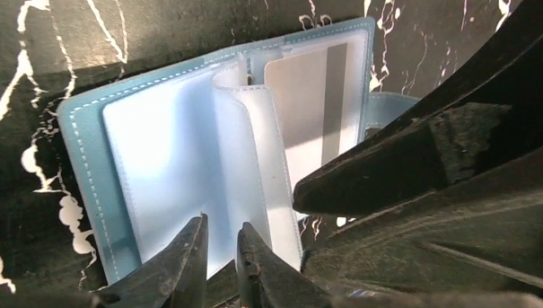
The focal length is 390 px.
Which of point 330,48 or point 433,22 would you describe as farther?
point 433,22

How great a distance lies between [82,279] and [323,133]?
13.3 centimetres

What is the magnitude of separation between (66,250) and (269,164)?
0.09 metres

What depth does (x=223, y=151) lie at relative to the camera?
16.6 cm

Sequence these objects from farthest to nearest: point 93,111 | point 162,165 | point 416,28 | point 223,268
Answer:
point 416,28 → point 223,268 → point 162,165 → point 93,111

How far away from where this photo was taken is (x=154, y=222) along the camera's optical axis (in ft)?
0.53

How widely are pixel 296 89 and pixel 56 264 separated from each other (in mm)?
127

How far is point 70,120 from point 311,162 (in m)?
0.12

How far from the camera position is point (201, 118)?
0.16 meters

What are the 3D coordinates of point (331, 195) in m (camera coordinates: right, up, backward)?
(0.022, -0.016, -0.151)

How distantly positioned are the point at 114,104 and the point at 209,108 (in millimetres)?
40

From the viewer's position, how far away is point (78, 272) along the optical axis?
5.97 inches

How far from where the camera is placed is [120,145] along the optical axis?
0.462ft

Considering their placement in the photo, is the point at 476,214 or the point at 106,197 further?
the point at 106,197

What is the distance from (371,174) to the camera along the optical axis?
0.481ft

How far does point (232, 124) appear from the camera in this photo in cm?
15.3

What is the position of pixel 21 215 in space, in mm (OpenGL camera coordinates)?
(-90, -22, -129)

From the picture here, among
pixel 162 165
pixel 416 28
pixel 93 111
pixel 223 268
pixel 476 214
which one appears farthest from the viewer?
pixel 416 28

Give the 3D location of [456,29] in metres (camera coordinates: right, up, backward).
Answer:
(0.115, 0.078, -0.264)

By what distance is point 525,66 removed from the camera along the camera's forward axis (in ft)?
0.42

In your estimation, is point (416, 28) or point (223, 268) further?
point (416, 28)

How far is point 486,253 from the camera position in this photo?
0.12 m

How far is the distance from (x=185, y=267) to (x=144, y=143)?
6.6cm
